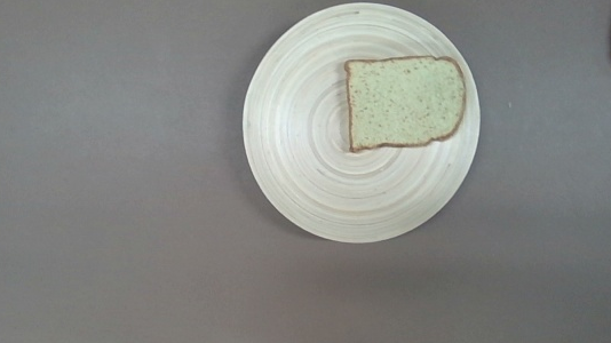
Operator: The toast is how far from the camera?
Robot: About 56.6cm.
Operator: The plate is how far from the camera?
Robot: About 60.5cm.
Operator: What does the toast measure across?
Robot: roughly 14.4cm
